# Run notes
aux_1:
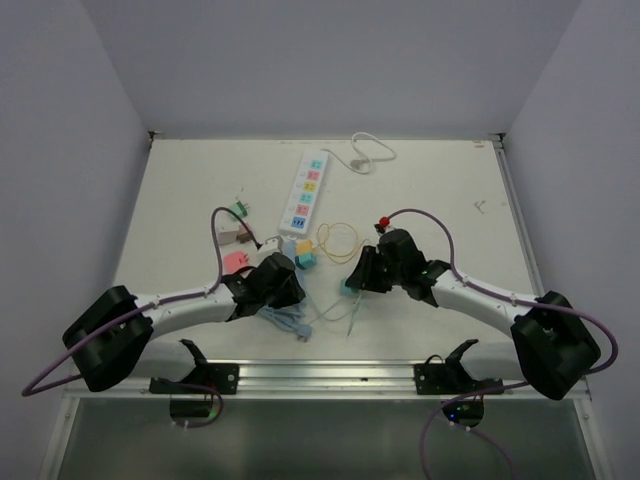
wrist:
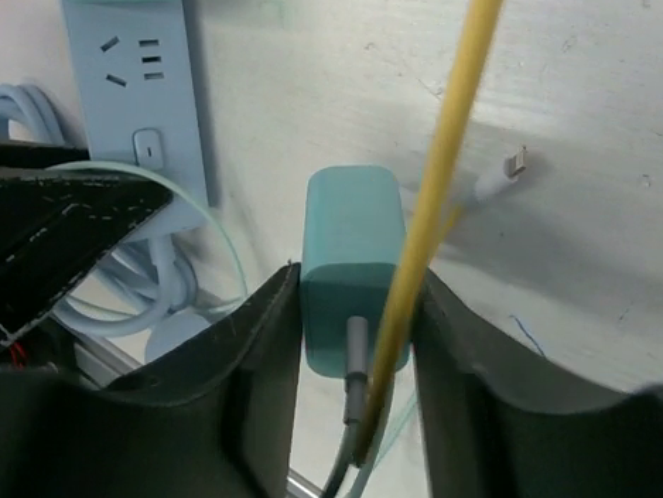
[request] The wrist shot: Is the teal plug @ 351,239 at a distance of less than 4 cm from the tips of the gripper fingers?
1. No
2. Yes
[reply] 2
